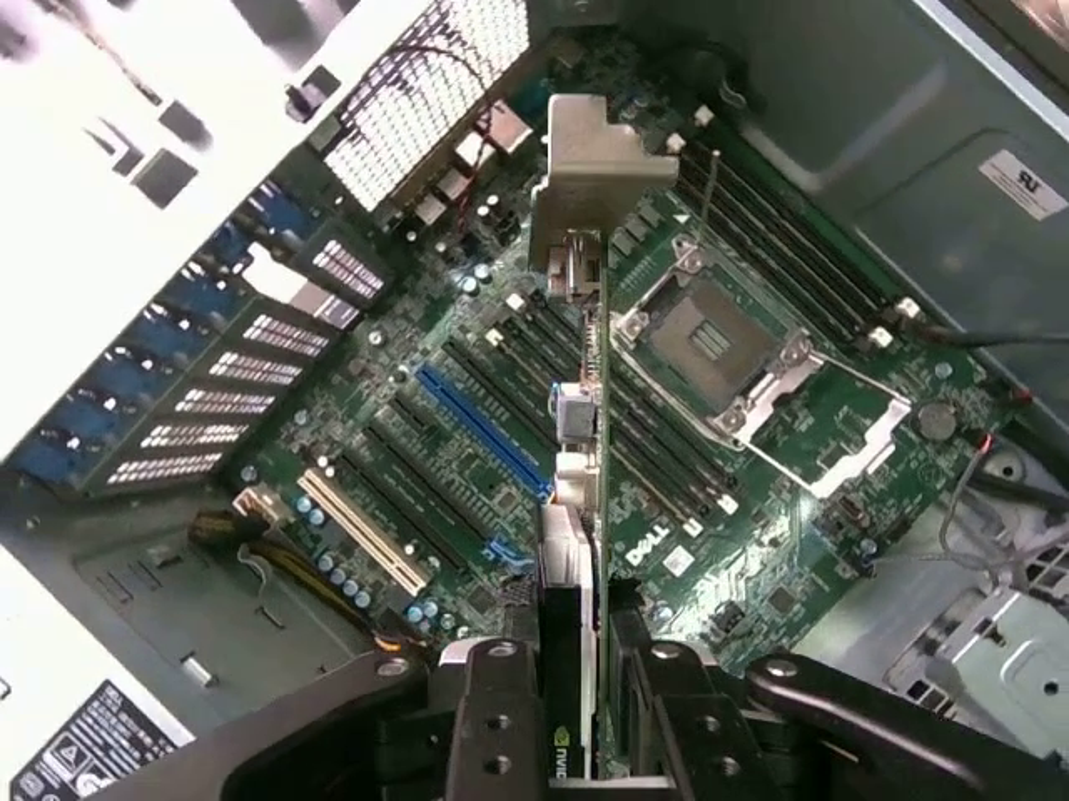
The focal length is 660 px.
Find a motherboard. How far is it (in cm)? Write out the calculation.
Position in the image: (785, 433)
Edges: (387, 219), (813, 624)
Apparent span = sqrt((813 - 387)**2 + (624 - 219)**2) = 588 px
Real span ~ 30.3 cm
Distance from the camera = focal length * real span / apparent span = 660 * 30.3 / 588 = 34.0 cm
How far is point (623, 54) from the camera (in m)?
0.352
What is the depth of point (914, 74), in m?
0.235
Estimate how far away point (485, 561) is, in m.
0.348
